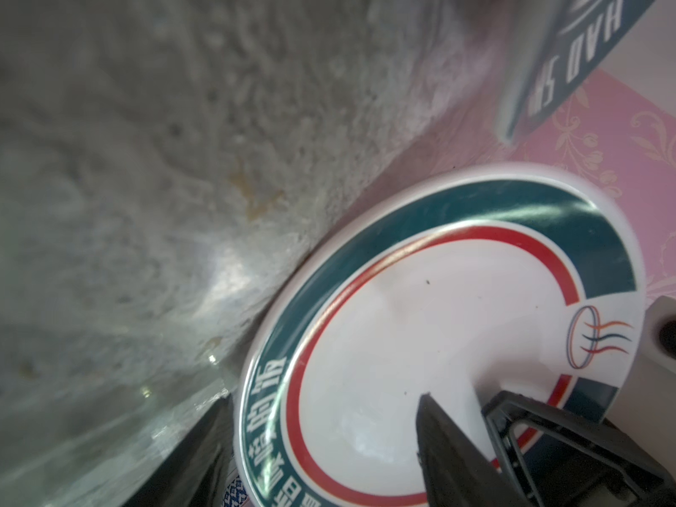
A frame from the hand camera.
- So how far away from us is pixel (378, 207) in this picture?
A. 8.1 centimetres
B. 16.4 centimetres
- A.
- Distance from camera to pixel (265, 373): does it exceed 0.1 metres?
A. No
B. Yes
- A.
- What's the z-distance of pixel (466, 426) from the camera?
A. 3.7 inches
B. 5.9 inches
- B.
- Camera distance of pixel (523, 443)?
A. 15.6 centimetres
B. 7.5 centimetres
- A.
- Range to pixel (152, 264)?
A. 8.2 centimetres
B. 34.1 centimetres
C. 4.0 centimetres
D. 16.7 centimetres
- C.
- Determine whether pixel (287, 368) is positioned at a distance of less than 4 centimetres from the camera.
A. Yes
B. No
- B.
